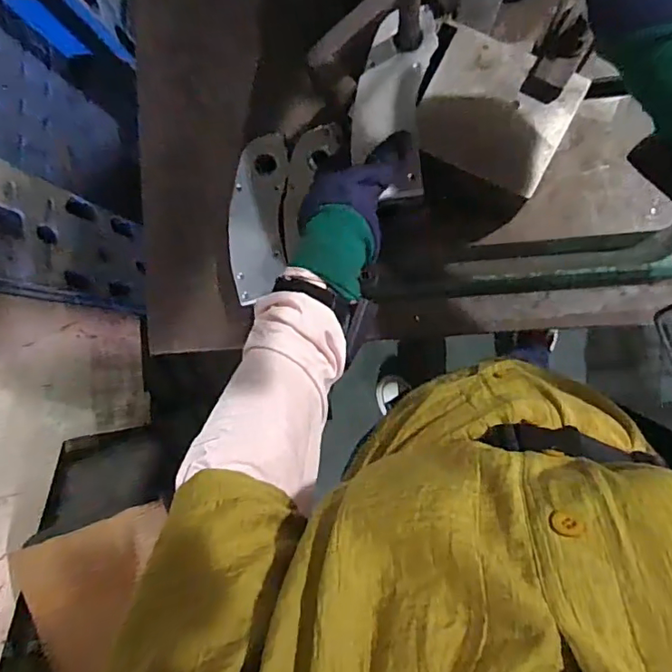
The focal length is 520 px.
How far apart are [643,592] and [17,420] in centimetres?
92.8

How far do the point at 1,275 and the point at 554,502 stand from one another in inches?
25.96

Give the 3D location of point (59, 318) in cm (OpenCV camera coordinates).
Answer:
(-53.4, -3.4, 101.1)

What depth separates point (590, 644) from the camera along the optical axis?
0.18m

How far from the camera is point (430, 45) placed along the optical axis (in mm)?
470

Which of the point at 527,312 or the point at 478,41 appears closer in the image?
the point at 478,41

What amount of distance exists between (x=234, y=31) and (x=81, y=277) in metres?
0.41

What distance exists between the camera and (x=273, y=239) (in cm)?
57.6

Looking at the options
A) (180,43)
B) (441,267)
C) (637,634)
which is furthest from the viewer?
(180,43)

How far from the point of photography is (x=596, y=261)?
1.805 feet

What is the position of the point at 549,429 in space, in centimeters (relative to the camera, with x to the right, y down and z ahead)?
(14.7, 6.4, 36.0)

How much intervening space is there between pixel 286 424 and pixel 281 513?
0.07m

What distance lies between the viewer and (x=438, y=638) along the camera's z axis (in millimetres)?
200

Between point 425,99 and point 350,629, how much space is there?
42.7cm

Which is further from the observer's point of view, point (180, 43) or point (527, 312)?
point (180, 43)

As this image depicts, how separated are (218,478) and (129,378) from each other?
3.069ft

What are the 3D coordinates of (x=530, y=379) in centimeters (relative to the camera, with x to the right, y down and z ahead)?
(15.3, 3.5, 41.3)

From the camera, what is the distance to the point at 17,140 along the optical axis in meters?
0.81

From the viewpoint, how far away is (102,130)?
1.00 metres

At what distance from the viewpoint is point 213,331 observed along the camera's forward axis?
658 mm

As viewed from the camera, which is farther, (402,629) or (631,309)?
(631,309)

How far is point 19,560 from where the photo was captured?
0.84 metres

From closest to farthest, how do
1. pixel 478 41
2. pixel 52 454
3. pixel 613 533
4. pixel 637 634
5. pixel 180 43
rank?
pixel 637 634 → pixel 613 533 → pixel 478 41 → pixel 180 43 → pixel 52 454
